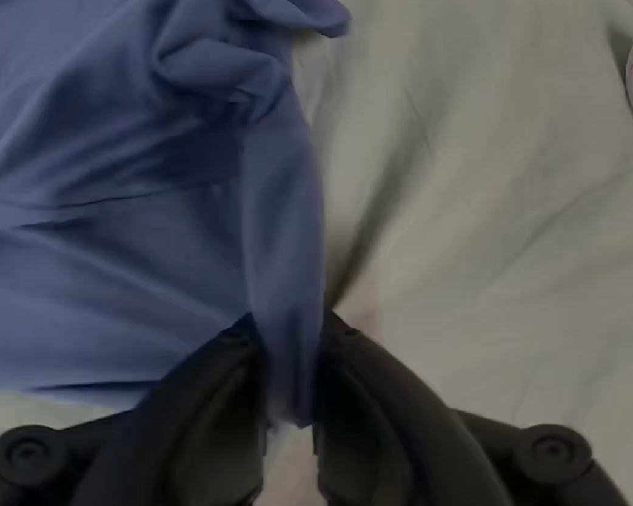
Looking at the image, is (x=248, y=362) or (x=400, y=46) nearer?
(x=248, y=362)

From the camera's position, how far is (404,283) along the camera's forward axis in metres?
0.120

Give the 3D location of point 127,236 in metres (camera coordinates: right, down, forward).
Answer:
(-0.084, -0.005, 0.138)

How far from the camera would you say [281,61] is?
0.128 m

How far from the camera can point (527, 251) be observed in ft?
0.385

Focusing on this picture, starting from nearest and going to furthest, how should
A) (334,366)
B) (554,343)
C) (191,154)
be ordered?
(334,366) < (554,343) < (191,154)

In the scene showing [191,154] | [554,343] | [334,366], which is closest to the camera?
[334,366]

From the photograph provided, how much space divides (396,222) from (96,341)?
5.55 inches

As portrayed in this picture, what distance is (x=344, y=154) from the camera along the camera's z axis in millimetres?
125

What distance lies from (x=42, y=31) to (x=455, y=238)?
0.274m

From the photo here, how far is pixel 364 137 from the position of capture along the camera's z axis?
0.411 ft

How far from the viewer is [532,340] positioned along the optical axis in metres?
0.114

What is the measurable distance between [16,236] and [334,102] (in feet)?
0.579

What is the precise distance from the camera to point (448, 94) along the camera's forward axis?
125mm

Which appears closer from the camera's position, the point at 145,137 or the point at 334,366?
the point at 334,366

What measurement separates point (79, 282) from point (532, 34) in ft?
0.818

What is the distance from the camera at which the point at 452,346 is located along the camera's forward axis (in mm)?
117

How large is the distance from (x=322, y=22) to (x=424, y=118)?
0.063m

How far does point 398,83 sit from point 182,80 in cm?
9.2

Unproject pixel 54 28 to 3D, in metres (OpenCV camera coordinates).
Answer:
(-0.174, -0.139, 0.146)

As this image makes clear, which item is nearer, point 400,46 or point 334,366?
point 334,366

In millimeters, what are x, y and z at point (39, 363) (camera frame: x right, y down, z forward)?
(-139, 67, 137)

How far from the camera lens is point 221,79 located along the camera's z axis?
0.126m
